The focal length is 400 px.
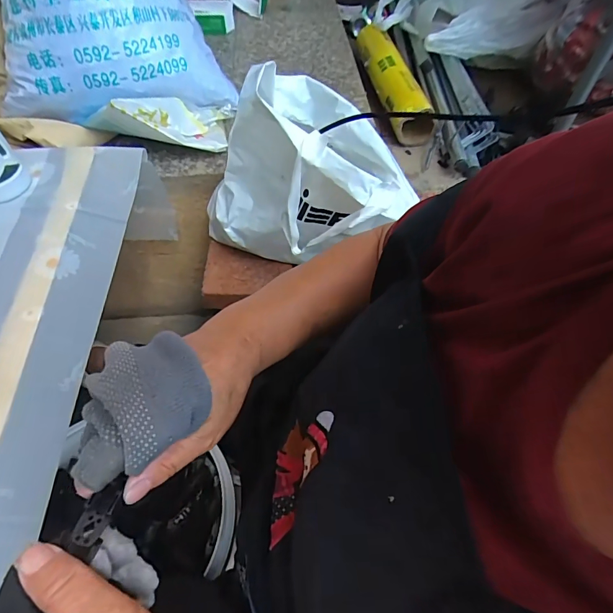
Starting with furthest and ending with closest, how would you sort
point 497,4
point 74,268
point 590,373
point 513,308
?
point 497,4 > point 74,268 > point 513,308 > point 590,373

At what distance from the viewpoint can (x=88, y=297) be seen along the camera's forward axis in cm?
47.1

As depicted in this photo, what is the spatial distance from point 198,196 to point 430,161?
459 millimetres

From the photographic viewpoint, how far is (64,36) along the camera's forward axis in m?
0.662

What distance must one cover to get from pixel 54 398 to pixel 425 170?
0.724m

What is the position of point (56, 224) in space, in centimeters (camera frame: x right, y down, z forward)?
(-31.5, -10.3, 50.7)

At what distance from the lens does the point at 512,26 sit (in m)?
0.960

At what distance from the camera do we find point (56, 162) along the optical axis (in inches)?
22.34

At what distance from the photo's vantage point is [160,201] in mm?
714

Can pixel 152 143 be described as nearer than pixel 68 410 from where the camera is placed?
No

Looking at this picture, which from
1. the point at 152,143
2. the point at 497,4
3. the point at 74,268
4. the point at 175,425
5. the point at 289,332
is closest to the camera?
the point at 175,425

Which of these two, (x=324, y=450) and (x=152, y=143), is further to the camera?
(x=152, y=143)

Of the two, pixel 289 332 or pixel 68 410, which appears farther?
pixel 68 410

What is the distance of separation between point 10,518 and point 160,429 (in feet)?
0.780

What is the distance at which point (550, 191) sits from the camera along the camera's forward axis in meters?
0.202

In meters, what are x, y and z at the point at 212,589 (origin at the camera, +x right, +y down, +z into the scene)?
(-0.095, 0.286, 0.406)

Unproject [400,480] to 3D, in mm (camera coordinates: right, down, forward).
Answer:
(48, 88, 204)

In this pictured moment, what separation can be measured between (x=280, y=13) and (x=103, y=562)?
4.406 feet

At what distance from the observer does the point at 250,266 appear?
2.192 feet

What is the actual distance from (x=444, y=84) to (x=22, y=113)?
88.8cm

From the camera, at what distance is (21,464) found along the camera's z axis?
1.197 feet

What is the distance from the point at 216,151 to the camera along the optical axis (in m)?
0.730

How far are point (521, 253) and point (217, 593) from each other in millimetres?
421
